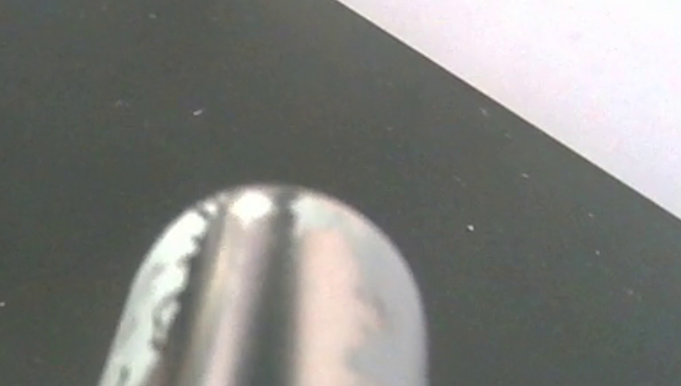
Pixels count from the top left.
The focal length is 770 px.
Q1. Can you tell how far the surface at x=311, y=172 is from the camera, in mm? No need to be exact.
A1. 452 mm

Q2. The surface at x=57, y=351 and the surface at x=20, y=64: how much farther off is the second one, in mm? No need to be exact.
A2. 148 mm

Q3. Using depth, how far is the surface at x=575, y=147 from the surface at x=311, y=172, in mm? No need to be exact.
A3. 205 mm

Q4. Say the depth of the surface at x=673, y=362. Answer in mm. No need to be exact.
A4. 409 mm

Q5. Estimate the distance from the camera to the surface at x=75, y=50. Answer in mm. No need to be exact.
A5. 488 mm

